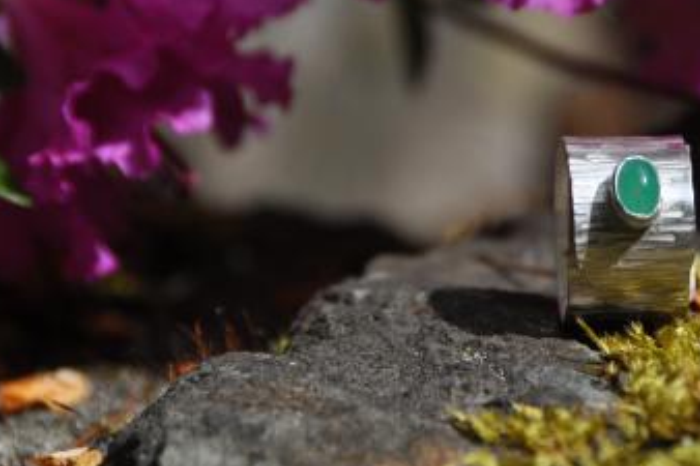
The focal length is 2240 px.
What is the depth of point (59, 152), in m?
0.260
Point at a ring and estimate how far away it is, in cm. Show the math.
Location: (624, 228)
Endpoints: (622, 317), (624, 139)
Span in pixels = √((624 - 622)² + (317 - 139)²) = 178 px
True span ≈ 1.8 cm
Depth = focal length · true span / span in pixels = 2240 · 1.8 / 178 = 22.7 cm
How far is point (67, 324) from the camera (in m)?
0.303
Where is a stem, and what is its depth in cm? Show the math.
Location: (549, 50)
Endpoints: (427, 3), (696, 102)
Span in pixels = √((696 - 427)² + (102 - 3)²) = 287 px
True span ≈ 4.5 cm
Depth = focal length · true span / span in pixels = 2240 · 4.5 / 287 = 35.1 cm
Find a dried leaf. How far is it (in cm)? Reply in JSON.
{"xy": [38, 392], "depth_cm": 26.8}
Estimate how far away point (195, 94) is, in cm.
26.9
